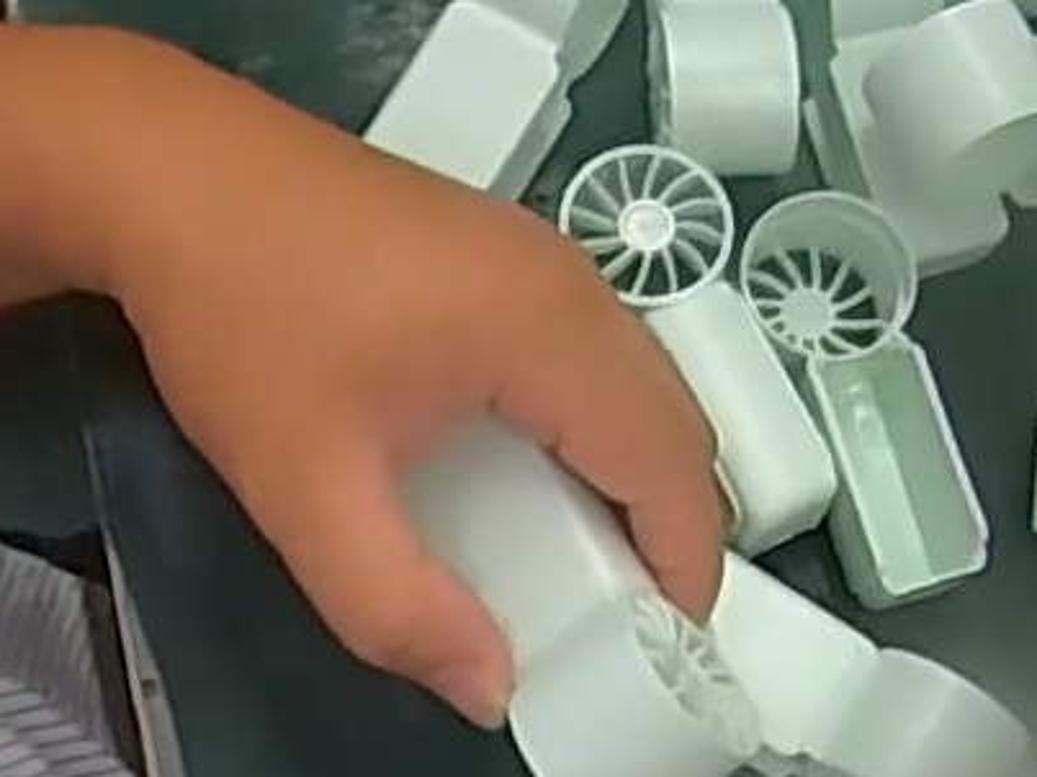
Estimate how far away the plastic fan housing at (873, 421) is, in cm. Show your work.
Endpoints: (796, 195), (938, 593)
Real size ≈ 9.8 cm
Size in the image = √((938 - 796)² + (593 - 195)²) = 423 px
Focal length ≈ 1620 px
Depth = focal length · real size / size in the image = 1620 · 9.8 / 423 = 37.5 cm
